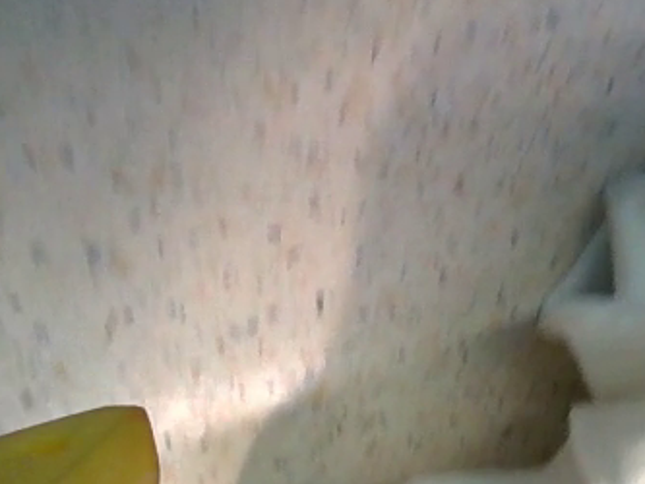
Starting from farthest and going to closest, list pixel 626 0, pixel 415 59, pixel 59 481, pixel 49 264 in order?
pixel 626 0, pixel 415 59, pixel 49 264, pixel 59 481

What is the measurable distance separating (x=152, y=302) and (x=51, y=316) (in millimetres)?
20

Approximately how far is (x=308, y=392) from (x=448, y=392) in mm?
42

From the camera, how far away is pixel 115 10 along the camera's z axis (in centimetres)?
15.1

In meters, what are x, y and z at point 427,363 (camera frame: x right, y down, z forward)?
(0.028, 0.032, 0.204)

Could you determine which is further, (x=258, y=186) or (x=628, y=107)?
(x=628, y=107)

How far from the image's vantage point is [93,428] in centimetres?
8.7

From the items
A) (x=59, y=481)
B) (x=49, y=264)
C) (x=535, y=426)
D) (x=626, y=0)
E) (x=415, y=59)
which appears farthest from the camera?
(x=535, y=426)

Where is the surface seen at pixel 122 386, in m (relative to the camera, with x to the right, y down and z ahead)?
(-0.043, 0.031, 0.172)

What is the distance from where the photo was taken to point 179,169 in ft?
0.540

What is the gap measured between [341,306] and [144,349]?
0.047 m

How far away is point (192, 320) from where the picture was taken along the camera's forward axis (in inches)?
6.88

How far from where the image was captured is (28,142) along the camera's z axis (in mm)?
152

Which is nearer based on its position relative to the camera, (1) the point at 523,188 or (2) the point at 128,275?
(2) the point at 128,275

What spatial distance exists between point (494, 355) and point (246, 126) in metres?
0.098

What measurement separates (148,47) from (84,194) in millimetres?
33

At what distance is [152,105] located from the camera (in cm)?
15.9

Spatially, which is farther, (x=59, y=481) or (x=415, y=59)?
(x=415, y=59)

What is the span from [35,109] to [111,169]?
18 millimetres

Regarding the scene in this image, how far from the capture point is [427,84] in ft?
0.600

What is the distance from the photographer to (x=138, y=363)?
0.172 m

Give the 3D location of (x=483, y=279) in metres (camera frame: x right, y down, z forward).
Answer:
(0.044, 0.010, 0.205)

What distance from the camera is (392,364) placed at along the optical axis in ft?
0.654
